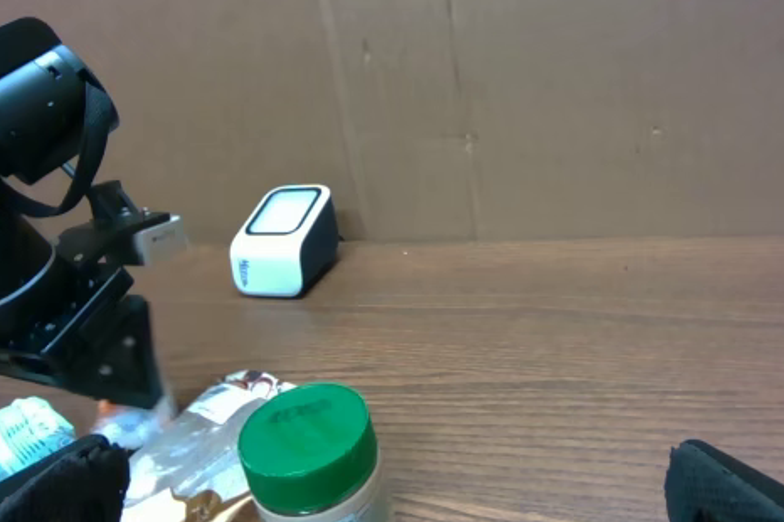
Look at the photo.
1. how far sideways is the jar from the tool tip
left 0.047 meters
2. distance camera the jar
0.255 meters
